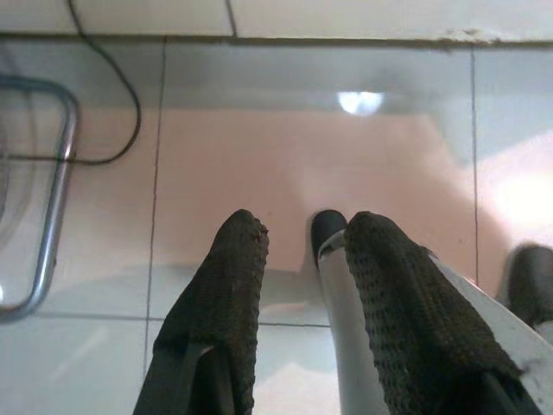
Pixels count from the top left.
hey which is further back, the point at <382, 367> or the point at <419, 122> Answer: The point at <419, 122>.
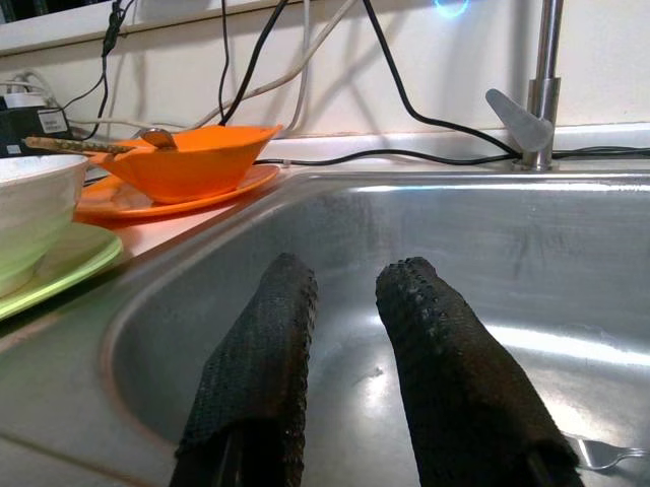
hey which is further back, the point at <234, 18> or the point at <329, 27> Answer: The point at <234, 18>.
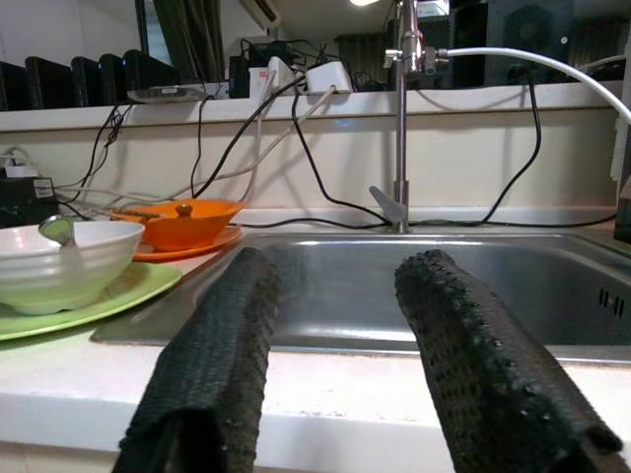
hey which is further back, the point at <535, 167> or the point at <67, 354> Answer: The point at <535, 167>.
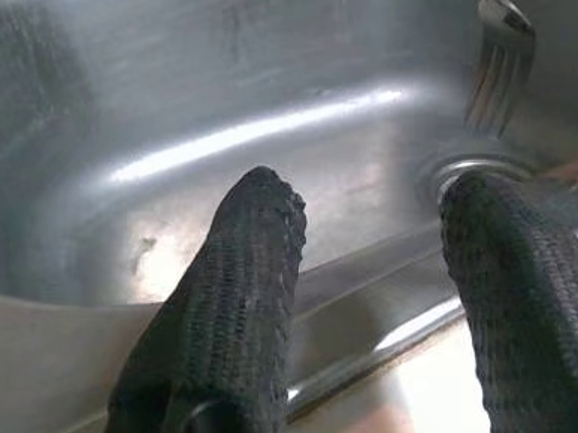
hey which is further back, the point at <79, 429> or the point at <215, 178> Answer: The point at <215, 178>.
